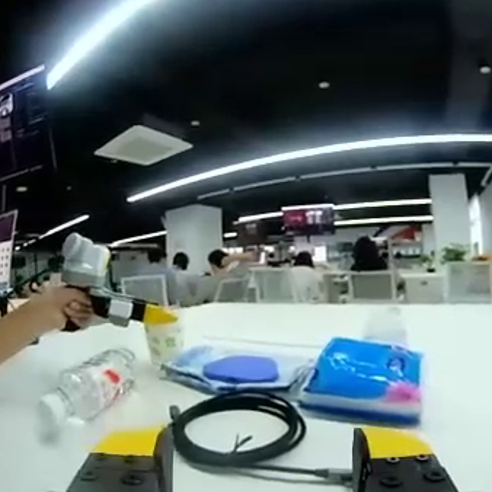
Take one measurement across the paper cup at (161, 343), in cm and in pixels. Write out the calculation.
Physical size ≈ 5.6 cm
Edge pixels: (147, 346), (182, 339)
Size in pixels = √((182 − 147)² + (346 − 339)²) = 36 px
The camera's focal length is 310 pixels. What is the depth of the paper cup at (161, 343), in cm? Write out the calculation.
Depth = focal length × physical size ÷ size in pixels = 310 × 5.6 ÷ 36 = 48.2 cm
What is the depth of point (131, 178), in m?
4.620
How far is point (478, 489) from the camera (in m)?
0.143
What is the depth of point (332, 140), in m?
3.843
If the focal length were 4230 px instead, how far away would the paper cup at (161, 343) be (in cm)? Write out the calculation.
Depth = focal length × physical size ÷ size in pixels = 4230 × 5.6 ÷ 36 = 658.0 cm
